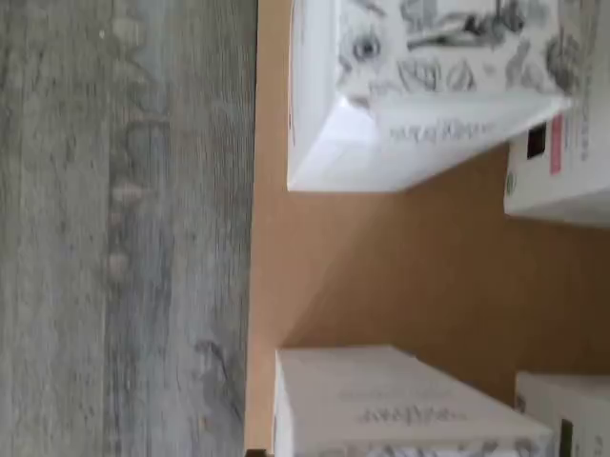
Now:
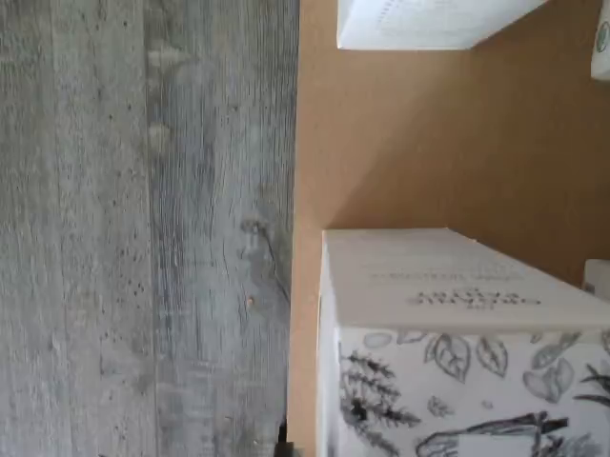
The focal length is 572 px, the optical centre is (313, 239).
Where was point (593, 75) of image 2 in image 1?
[506, 212]
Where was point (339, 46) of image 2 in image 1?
[290, 188]
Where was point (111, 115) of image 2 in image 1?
[73, 245]
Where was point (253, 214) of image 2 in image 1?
[207, 335]
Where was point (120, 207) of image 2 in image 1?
[76, 331]
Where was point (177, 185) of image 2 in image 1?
[134, 309]
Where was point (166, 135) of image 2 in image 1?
[125, 263]
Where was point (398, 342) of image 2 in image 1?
[348, 455]
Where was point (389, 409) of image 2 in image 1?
out of view
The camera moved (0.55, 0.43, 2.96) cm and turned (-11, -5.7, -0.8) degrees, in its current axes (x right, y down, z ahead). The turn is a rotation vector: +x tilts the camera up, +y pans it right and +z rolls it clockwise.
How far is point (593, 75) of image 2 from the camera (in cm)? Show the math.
In image 1: (506, 212)
Lens distortion: small
Without the rotation = (506, 212) rotated by (11, 5.7, 0.8) degrees = (580, 99)
Disparity in y = 99 - 75 = 24 px
Pixels from centre = 99 - 239 = -140 px
Depth = (focal length × move down - pixels from centre × move ahead) / disparity = (572 × 0.43 - (-140) × 2.96) / 24 = (245.96 - (-414.4)) / 24 = 660.36 / 24 = 27.5 cm
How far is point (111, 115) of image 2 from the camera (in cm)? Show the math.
In image 1: (73, 245)
Lens distortion: small
Without the rotation = (73, 245) rotated by (11, 5.7, 0.8) degrees = (135, 133)
Disparity in x = 135 - 111 = 24 px
Pixels from centre = 135 - 313 = -178 px
Depth = (focal length × move right - pixels from centre × move ahead) / disparity = (572 × 0.55 - (-178) × 2.96) / 24 = (314.6 - (-526.88)) / 24 = 841.48 / 24 = 35.1 cm
